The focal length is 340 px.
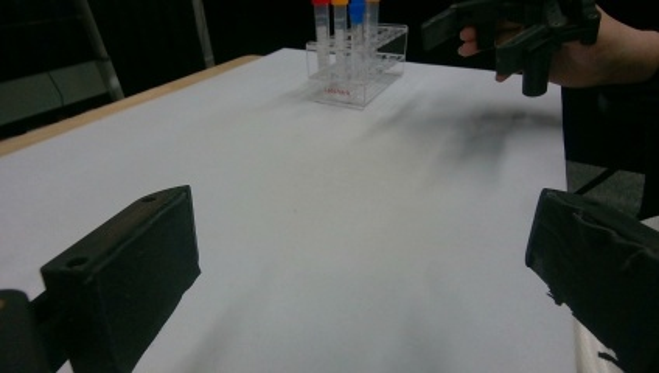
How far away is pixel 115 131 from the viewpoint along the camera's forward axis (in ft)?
1.264

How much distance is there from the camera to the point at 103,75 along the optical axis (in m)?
1.571

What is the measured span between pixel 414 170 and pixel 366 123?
10.8cm

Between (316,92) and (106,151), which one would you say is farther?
(316,92)

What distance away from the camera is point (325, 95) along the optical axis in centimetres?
44.8

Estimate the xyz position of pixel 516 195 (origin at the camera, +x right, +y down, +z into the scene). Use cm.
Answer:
(15.2, 0.7, 27.1)

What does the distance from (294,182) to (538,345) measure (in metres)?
0.202

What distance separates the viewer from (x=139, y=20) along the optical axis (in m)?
2.067

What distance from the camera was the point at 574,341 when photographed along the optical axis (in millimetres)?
168

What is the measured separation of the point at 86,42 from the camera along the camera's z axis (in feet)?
5.294

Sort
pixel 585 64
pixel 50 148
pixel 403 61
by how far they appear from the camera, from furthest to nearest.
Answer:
1. pixel 403 61
2. pixel 50 148
3. pixel 585 64

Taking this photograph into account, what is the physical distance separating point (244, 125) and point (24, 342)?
0.363 m

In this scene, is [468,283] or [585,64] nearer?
[468,283]

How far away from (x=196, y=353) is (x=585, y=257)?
16.8cm

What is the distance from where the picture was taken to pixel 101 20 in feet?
6.196

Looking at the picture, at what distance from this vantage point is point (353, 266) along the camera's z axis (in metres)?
0.212

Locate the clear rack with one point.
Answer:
(358, 66)

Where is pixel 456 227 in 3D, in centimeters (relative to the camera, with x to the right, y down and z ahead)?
(9.2, 2.9, 24.1)
